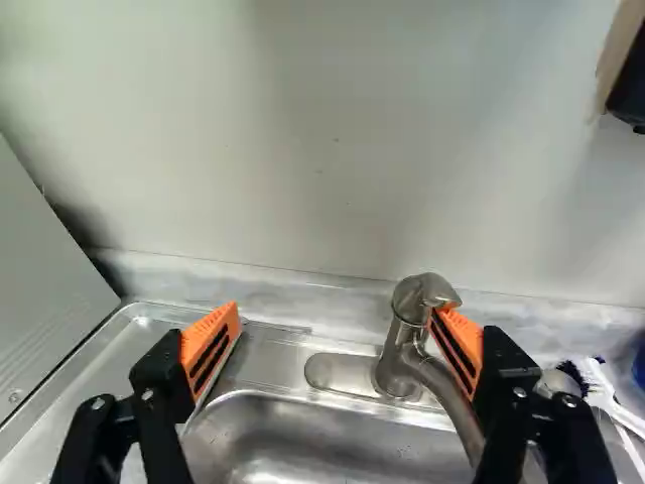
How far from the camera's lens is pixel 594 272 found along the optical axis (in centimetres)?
31.1

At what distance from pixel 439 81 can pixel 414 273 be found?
24.0 centimetres

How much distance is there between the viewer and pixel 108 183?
0.356 m

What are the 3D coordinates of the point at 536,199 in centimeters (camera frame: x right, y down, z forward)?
(23.3, -6.0, 26.9)

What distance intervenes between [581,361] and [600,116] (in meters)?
0.306

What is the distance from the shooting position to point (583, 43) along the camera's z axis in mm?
187

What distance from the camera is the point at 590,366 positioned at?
1.019 ft

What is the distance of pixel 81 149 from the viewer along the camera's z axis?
329mm

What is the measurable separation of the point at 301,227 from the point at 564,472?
0.316 m

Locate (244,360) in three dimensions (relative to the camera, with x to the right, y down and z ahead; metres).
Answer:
(-0.136, 0.169, 0.375)

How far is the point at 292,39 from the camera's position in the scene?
0.726 ft

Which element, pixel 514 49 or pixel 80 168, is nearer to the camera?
pixel 514 49

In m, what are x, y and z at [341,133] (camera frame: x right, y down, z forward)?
(0.011, -0.130, 0.264)

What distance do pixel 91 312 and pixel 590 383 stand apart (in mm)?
725

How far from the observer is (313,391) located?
339mm

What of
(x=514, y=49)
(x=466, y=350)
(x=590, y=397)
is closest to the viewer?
(x=466, y=350)

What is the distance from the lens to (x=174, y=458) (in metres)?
0.081

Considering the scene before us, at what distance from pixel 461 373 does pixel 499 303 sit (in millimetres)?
272

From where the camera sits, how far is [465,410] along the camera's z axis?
14.6 centimetres

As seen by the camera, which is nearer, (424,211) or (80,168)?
(424,211)

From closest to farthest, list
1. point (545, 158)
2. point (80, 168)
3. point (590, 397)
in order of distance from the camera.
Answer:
point (545, 158)
point (590, 397)
point (80, 168)

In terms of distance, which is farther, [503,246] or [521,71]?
[503,246]

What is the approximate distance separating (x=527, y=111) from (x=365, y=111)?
15.3 cm
